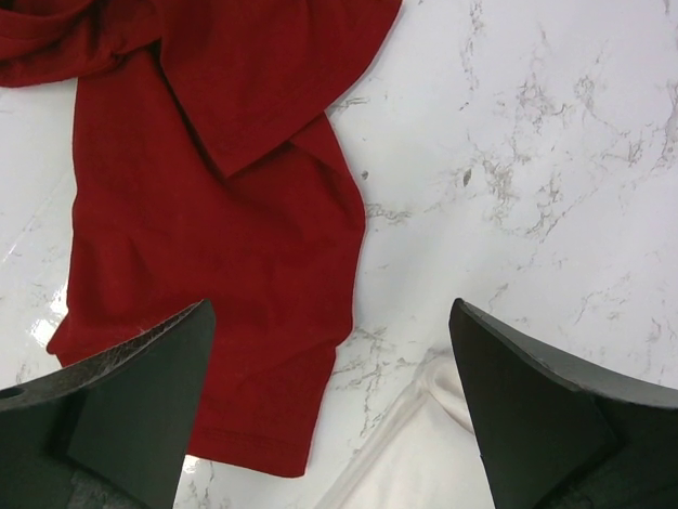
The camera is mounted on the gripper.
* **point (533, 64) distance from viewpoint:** 13.1 in
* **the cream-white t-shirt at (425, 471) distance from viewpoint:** 12.0 in
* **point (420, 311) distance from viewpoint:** 12.9 in
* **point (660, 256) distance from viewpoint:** 13.8 in
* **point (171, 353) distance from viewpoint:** 4.4 in
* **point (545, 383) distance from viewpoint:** 3.3 in
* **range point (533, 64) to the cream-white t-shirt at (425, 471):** 12.7 in
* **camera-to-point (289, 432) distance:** 12.3 in
